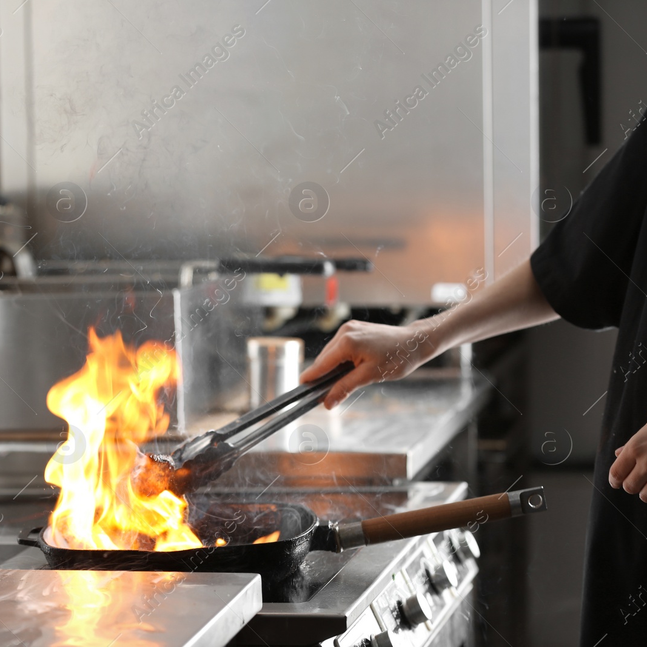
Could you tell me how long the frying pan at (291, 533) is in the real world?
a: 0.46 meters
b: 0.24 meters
a: 0.46 meters
